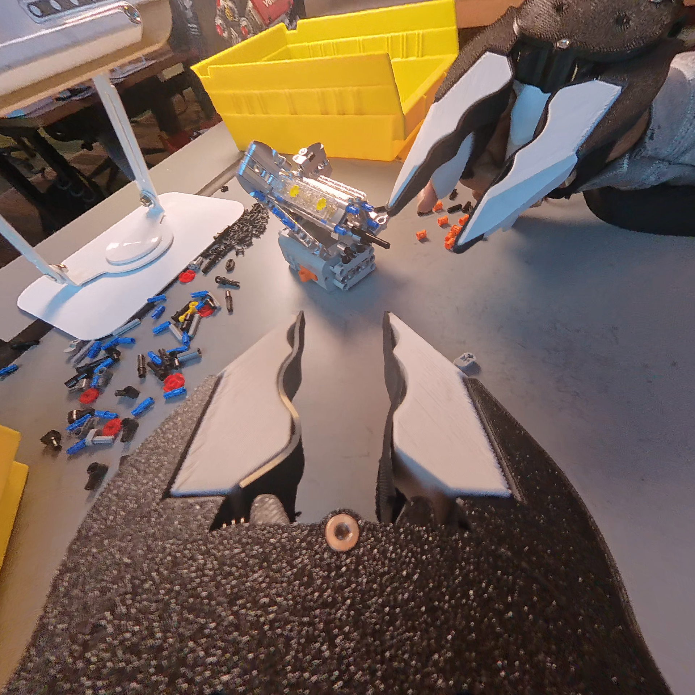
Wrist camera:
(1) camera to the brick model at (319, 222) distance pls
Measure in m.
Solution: 0.220 m.
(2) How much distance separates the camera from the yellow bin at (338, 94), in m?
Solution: 0.325 m.
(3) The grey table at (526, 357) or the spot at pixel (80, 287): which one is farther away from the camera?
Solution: The spot at pixel (80, 287).
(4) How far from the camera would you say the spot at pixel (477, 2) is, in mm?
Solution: 433 mm.
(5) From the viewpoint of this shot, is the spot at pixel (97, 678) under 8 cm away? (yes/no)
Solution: Yes.
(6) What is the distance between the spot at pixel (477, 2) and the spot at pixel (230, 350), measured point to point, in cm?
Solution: 62.1 cm.
